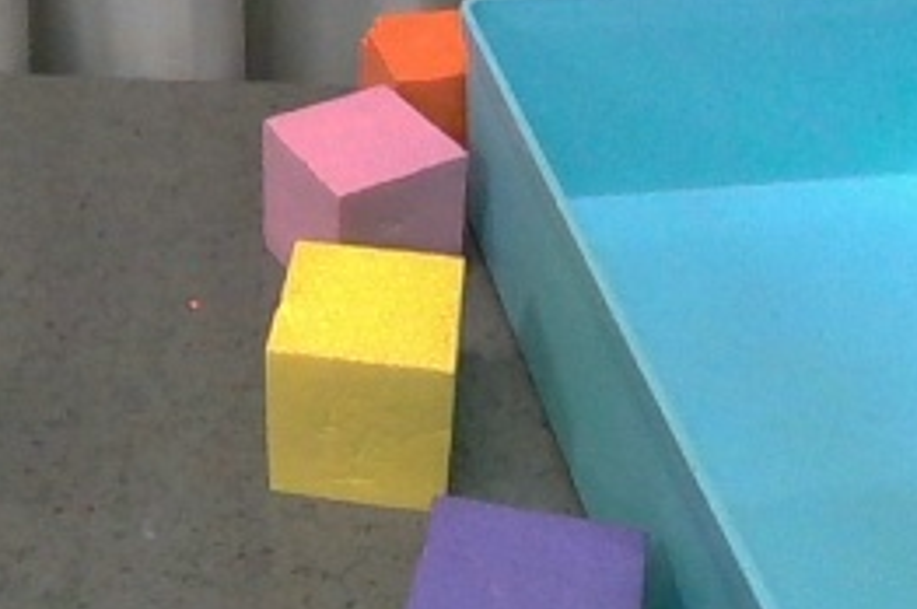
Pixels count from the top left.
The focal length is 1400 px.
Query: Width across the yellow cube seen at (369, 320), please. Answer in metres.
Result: 0.056 m
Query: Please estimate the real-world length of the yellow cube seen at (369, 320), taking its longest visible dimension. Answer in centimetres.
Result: 8.1 cm
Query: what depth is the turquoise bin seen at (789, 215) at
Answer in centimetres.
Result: 58.5 cm
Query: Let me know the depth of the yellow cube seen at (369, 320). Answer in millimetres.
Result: 432 mm
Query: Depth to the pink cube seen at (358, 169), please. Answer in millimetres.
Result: 512 mm
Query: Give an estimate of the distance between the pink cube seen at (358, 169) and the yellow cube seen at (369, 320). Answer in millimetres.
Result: 91 mm
